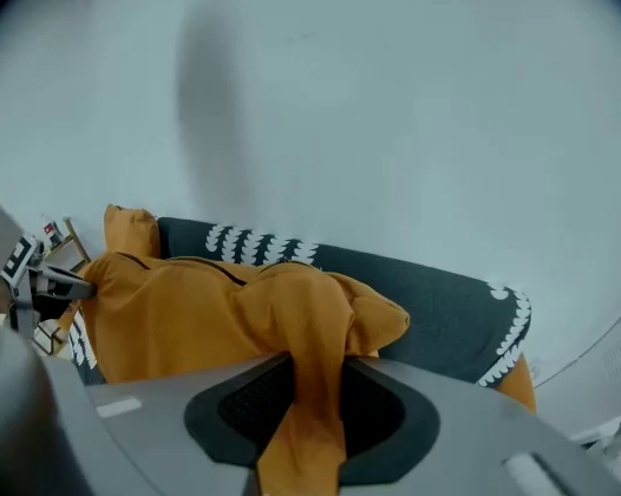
<question>the depth at the spot at pixel 217,243?
[1] 43.2 centimetres
[2] 65.9 centimetres
[3] 28.3 centimetres</question>
<answer>[1]</answer>
<question>Need depth of the spot at pixel 419,351 from the camera.
[1] 26.9 centimetres
[2] 132.4 centimetres
[3] 77.9 centimetres
[4] 45.8 centimetres</question>
<answer>[1]</answer>
<question>Please verify whether the lens is less than 20 centimetres from the spot at pixel 383,188.
[1] No
[2] Yes</question>
<answer>[1]</answer>
<question>Tell me the distance between the camera and the spot at pixel 478,302.
[1] 23.6 centimetres
[2] 12.9 centimetres
[3] 43.1 centimetres
[4] 78.5 centimetres</question>
<answer>[1]</answer>
<question>Quick one: depth of the spot at pixel 359,229?
[1] 15.2 centimetres
[2] 32.3 centimetres</question>
<answer>[2]</answer>
